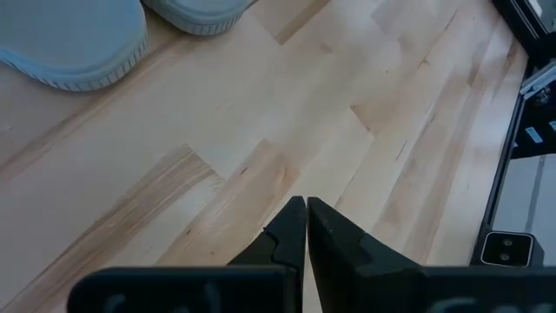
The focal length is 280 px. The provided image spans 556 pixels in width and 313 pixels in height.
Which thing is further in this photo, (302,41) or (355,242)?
(302,41)

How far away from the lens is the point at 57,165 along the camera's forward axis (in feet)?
0.54

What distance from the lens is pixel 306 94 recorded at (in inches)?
10.34

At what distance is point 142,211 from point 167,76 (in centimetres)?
9.8

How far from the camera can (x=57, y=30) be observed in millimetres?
154

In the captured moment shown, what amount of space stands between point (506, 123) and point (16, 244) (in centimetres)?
58.9

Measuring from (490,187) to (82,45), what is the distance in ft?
1.55

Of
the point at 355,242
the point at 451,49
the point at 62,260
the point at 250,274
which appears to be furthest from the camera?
the point at 451,49

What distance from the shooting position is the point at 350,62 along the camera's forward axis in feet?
0.98

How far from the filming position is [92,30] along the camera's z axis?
16.1cm

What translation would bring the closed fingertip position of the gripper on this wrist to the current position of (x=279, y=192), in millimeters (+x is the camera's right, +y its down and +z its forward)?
(-11, 8, 121)

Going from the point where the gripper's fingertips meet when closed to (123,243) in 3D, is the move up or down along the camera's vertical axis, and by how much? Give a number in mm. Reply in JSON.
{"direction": "down", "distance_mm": 33}

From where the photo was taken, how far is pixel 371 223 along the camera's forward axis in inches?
10.66

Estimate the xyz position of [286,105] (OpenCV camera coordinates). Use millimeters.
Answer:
(5, -48, 249)

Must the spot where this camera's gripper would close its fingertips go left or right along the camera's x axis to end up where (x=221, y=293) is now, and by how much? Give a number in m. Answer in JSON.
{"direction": "left", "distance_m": 0.018}

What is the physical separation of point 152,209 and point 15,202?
0.07 m

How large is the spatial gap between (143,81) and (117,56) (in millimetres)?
30

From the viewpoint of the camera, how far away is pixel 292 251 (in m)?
0.06

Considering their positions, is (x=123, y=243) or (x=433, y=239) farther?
(x=433, y=239)

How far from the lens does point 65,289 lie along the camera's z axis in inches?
6.14

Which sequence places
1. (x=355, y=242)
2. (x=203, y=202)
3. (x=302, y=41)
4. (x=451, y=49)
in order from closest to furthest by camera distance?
1. (x=355, y=242)
2. (x=203, y=202)
3. (x=302, y=41)
4. (x=451, y=49)

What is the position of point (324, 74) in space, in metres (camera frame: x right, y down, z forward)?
(0.044, -0.084, 0.278)

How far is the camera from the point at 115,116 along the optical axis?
18.4cm

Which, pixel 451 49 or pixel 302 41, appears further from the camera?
pixel 451 49

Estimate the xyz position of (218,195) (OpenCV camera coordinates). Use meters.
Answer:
(-0.045, 0.026, 0.206)

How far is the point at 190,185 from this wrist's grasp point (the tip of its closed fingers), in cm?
11.5

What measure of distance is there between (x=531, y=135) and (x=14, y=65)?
81.0 centimetres
